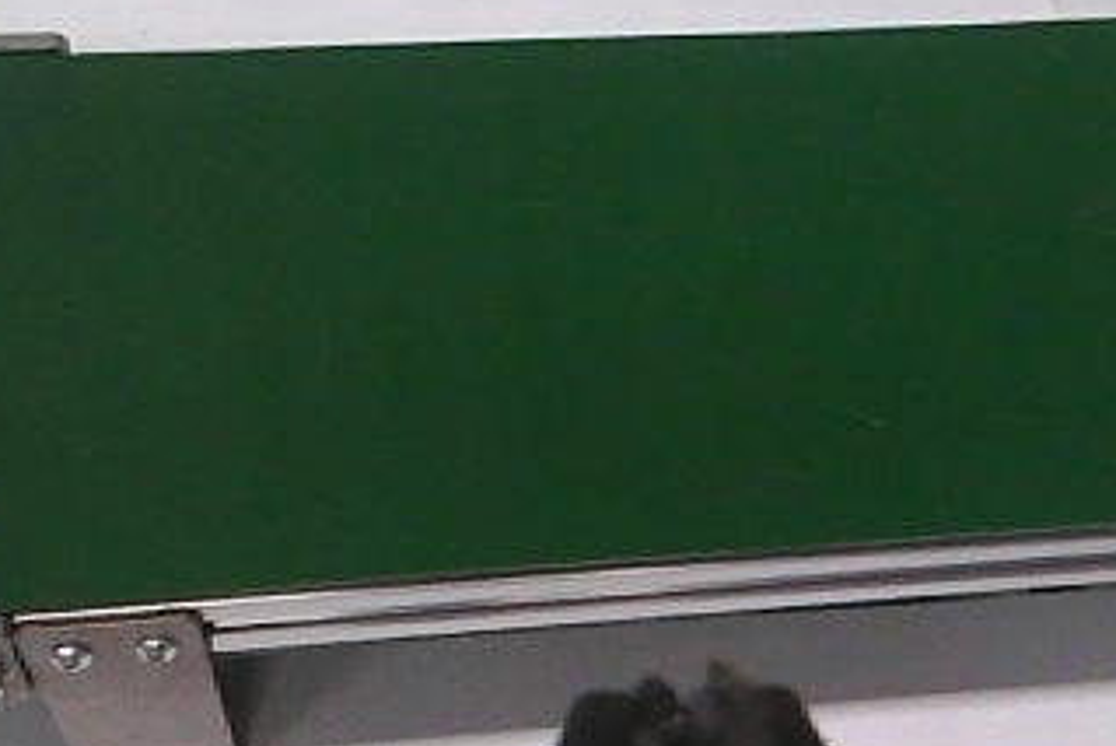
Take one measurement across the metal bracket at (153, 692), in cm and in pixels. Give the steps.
Physical span ≈ 3.4 cm
Edge pixels: (42, 703), (220, 686)
Span in the image = √((220 − 42)² + (703 − 686)²) = 179 px
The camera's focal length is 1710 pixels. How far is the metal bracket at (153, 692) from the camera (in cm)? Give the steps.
Distance from the camera = focal length × physical span / span in the image = 1710 × 3.4 / 179 = 32.5 cm
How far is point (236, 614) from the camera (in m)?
0.327
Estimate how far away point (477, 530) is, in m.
0.338
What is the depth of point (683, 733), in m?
0.115
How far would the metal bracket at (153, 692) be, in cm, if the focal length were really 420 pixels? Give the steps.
Distance from the camera = focal length × physical span / span in the image = 420 × 3.4 / 179 = 8.0 cm
